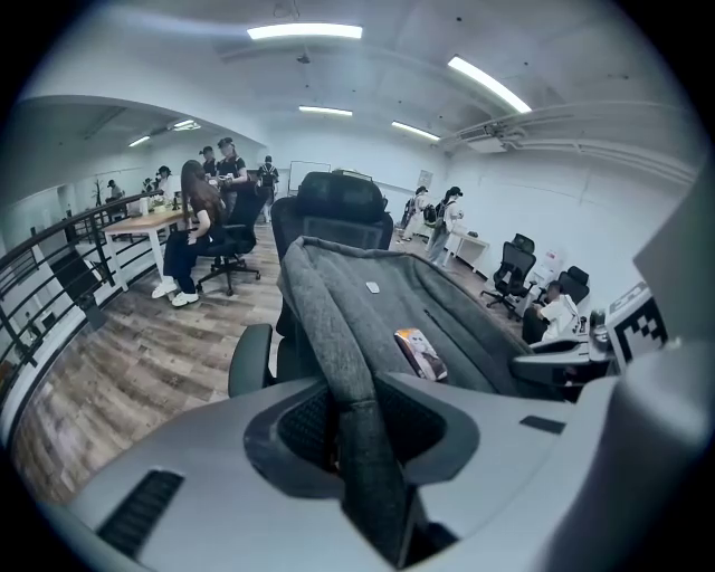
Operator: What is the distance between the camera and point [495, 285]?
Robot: 7 ft.
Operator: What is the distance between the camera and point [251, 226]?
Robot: 5 ft.
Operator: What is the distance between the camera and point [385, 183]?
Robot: 16 ft.
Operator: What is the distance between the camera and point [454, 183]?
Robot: 14 ft.
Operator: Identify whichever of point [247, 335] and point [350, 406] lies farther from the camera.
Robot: Point [247, 335].
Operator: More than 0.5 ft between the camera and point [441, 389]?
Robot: Nope.
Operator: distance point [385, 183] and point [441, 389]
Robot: 19 ft.
